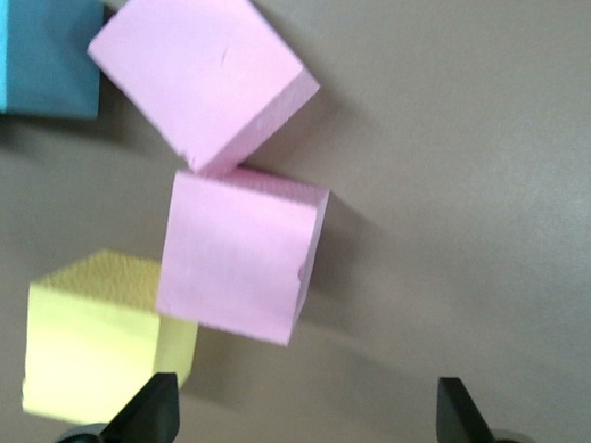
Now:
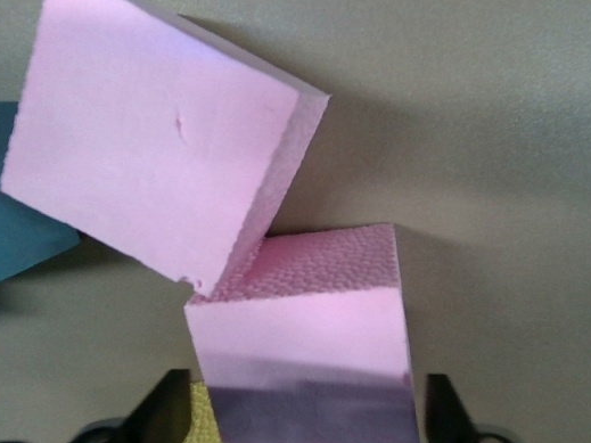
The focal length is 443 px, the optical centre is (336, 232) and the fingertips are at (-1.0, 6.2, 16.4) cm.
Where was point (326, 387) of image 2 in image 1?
[246, 262]
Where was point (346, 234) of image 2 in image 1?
[296, 182]
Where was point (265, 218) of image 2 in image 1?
[247, 146]
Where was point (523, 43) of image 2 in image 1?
[454, 105]
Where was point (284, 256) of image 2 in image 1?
[249, 177]
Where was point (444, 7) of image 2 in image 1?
[414, 61]
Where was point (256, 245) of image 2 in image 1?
[234, 163]
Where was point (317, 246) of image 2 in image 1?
[273, 180]
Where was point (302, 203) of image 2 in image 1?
[274, 152]
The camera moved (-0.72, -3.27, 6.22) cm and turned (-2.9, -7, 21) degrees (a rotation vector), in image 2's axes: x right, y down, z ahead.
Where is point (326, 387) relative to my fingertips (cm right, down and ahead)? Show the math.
In image 1: (246, 262)
Lens distortion: small
Corrected for the turn = (246, 262) rotated by (2.9, 7, -21) degrees = (313, 260)
Disparity in y = 260 - 387 = -127 px
Pixels from centre = 260 - 232 = 28 px
Depth = (focal length · move down - pixels from centre · move ahead) / disparity = (443 · (-3.27) - 28 · 6.22) / (-127) = (-1448.61 - 174.16) / (-127) = -1622.77 / (-127) = 12.8 cm
Right of the camera = (x - centre x) · depth / focal length = (326 - 336) · 12.8 / 443 = -0.3 cm
Down from the camera = (y - centre y) · depth / focal length = (387 - 232) · 12.8 / 443 = 4.5 cm
Offset = (right, down, depth) - fingertips = (-0.3, 4.5, 12.8) - (-1.0, 6.2, 16.4) = (0.7, -1.7, -3.6) cm
Between the fingers? no
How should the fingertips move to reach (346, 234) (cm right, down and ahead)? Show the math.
In image 1: (296, 182)
Lens distortion: small
Corrected for the turn = (296, 182) rotated by (2.9, 7, -21) degrees = (330, 168)
Disparity in y = 168 - 234 = -66 px
Pixels from centre = 168 - 232 = -64 px
Depth = (focal length · move down - pixels from centre · move ahead) / disparity = (443 · (-3.27) - (-64) · 6.22) / (-66) = (-1448.61 - (-398.08)) / (-66) = -1050.53 / (-66) = 15.9 cm
Right of the camera = (x - centre x) · depth / focal length = (346 - 336) · 15.9 / 443 = 0.4 cm
Down from the camera = (y - centre y) · depth / focal length = (234 - 232) · 15.9 / 443 = 0.1 cm
Offset = (right, down, depth) - fingertips = (0.4, 0.1, 15.9) - (-1.0, 6.2, 16.4) = (1.4, -6.1, -0.5) cm
Between the fingers? no
